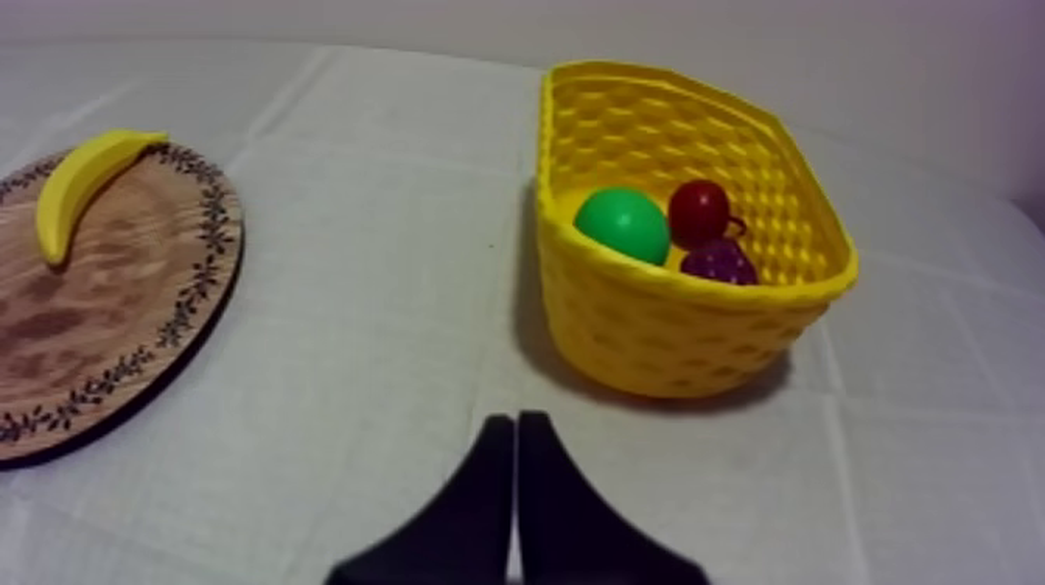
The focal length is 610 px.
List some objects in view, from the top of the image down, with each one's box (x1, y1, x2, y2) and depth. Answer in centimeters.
1. yellow basket: [536, 62, 858, 398], 28.3 cm
2. yellow banana: [36, 129, 168, 266], 33.4 cm
3. round wooden board: [0, 143, 243, 467], 34.3 cm
4. red cherry: [667, 180, 743, 250], 41.4 cm
5. green ball: [574, 188, 670, 264], 36.0 cm
6. purple grapes: [680, 238, 757, 285], 35.6 cm

